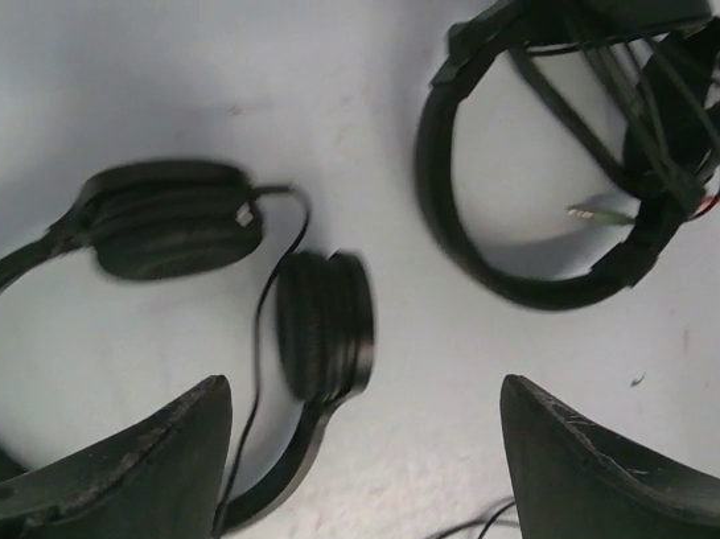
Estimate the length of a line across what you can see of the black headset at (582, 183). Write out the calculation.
Physical size ≈ 13.2 cm
Edges: (582, 38), (582, 307)
Size in pixels = 307 − 38 = 269 px
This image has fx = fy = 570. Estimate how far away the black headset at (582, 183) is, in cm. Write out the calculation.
Depth = focal length × physical size / size in pixels = 570 × 13.2 / 269 = 28.0 cm
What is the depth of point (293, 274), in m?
0.235
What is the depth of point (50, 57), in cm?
23.5
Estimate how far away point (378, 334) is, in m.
0.304
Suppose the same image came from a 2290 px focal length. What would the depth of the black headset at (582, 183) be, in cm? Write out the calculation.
Depth = focal length × physical size / size in pixels = 2290 × 13.2 / 269 = 112.4 cm
